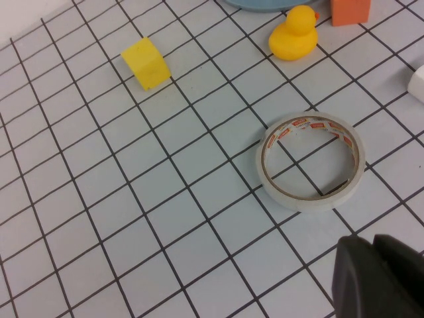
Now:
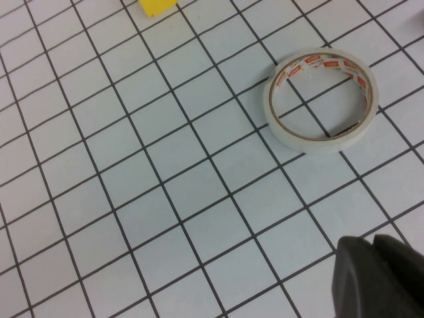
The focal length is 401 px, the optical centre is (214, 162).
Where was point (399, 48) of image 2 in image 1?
[380, 107]
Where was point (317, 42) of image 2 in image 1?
[303, 105]
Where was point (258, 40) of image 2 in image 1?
[247, 106]
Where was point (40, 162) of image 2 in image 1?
[44, 233]
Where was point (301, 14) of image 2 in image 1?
[286, 81]
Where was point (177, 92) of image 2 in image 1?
[175, 158]
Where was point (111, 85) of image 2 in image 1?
[112, 155]
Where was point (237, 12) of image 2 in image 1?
[227, 82]
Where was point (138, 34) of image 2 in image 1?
[136, 105]
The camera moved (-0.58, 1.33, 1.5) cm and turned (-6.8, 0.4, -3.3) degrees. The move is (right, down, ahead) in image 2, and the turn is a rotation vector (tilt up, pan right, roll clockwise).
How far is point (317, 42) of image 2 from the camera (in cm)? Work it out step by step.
Match in image 1: (303, 105)
Lens distortion: small
With the camera's turn undone = (303, 105) rotated by (6.8, -0.4, 3.3) degrees = (307, 61)
Disparity in y = 61 - 42 = 19 px
Pixels from centre = 61 - 162 = -101 px
Depth = (focal length * move down - pixels from centre * move ahead) / disparity = (401 * 1.33 - (-101) * 1.5) / 19 = (533.33 - (-151.5)) / 19 = 684.83 / 19 = 36.0 cm
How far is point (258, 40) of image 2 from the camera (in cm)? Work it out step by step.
Match in image 1: (247, 106)
Lens distortion: small
With the camera's turn undone = (247, 106) rotated by (6.8, -0.4, 3.3) degrees = (250, 58)
Disparity in y = 58 - 40 = 18 px
Pixels from centre = 58 - 162 = -104 px
Depth = (focal length * move down - pixels from centre * move ahead) / disparity = (401 * 1.33 - (-104) * 1.5) / 18 = (533.33 - (-156)) / 18 = 689.33 / 18 = 38.3 cm
